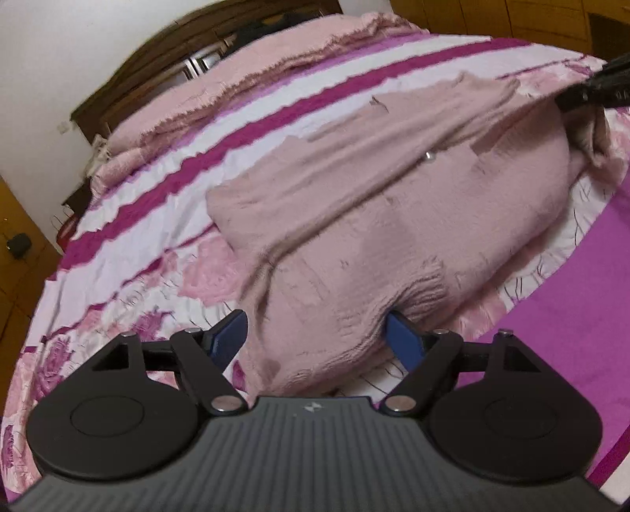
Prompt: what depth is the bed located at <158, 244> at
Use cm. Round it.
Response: 37cm

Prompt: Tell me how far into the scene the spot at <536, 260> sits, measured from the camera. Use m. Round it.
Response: 0.16m

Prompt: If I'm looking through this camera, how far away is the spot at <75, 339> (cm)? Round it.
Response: 29cm

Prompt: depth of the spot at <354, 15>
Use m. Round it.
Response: 1.79m

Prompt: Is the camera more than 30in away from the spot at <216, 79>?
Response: yes

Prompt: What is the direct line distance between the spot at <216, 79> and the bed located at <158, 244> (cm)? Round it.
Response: 116cm

